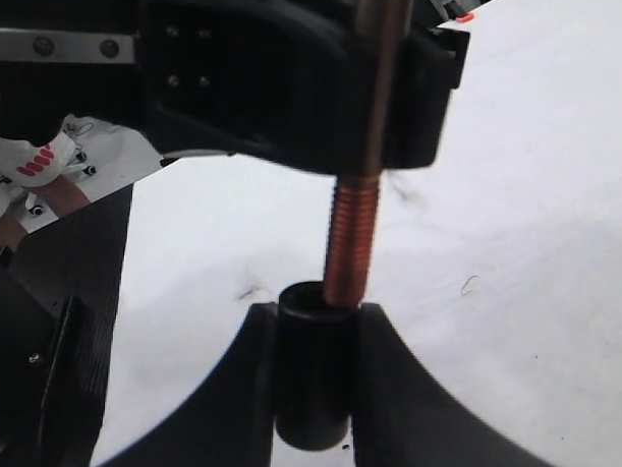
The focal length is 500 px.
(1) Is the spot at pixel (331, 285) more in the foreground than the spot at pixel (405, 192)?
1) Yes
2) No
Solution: 1
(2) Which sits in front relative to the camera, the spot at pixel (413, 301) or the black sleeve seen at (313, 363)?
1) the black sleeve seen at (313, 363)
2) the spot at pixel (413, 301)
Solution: 1
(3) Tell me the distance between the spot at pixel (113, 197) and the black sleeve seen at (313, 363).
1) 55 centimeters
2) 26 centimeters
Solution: 1
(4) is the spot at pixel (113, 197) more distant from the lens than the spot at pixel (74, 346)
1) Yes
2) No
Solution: 1
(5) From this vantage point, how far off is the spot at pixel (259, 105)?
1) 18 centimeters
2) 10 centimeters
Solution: 2
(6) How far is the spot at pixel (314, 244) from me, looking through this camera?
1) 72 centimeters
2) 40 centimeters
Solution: 2
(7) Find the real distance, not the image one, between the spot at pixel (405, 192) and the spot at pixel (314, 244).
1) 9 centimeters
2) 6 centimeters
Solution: 1
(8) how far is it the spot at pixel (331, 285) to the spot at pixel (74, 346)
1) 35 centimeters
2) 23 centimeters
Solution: 1
